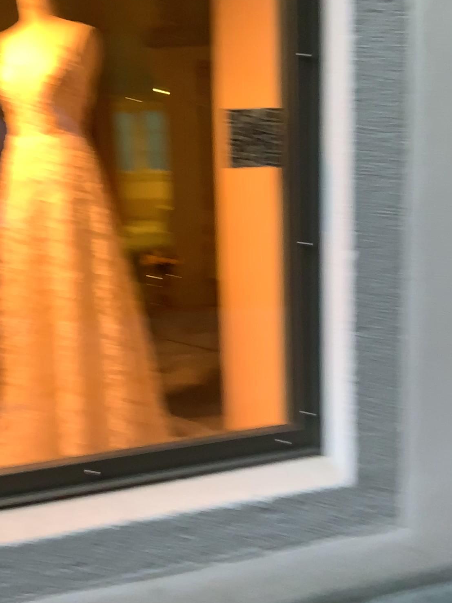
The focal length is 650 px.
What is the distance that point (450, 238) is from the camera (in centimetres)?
171

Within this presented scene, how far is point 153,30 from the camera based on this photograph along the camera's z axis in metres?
4.35

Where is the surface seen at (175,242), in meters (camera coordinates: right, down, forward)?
(-0.37, -0.43, 4.74)

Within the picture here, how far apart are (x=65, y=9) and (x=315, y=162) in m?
3.07

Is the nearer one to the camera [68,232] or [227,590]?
[227,590]

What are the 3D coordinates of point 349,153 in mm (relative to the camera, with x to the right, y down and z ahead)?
(300, -359, 1573)

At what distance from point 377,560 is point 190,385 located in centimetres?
183

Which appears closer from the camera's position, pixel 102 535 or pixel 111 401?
pixel 102 535

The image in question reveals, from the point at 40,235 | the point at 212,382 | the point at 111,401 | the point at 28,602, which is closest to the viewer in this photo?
the point at 28,602

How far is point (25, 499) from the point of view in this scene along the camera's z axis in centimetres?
164

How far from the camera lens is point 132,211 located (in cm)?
464

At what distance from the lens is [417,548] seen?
188 centimetres

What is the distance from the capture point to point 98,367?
2.35 meters

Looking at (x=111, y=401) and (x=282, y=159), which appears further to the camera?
(x=111, y=401)

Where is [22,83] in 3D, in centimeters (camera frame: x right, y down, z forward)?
(-68, -73, 212)

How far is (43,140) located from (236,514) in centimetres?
133

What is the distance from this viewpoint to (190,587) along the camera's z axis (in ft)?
5.54

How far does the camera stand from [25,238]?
2.19 metres

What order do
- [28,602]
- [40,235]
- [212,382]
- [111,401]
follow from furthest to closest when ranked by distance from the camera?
[212,382] → [111,401] → [40,235] → [28,602]

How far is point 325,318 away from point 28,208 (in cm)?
110

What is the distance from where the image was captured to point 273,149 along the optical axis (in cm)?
174

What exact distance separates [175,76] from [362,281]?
11.0ft

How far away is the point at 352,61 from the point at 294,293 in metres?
0.61
